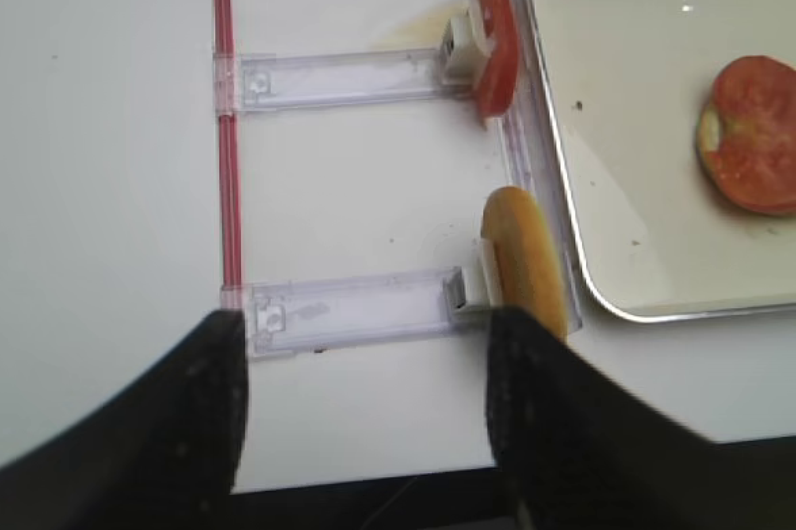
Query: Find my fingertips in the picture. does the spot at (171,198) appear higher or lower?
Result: The spot at (171,198) is higher in the picture.
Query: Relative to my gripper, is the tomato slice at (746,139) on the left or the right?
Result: right
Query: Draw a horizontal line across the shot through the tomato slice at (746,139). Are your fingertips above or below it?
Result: In the shot, the fingertips are below the tomato slice at (746,139).
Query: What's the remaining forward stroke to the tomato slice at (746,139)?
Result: 25.5 cm from the fingertips.
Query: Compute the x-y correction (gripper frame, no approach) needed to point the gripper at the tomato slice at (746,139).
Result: It's 21.5 cm right and 3.4 cm down in the gripper's frame.
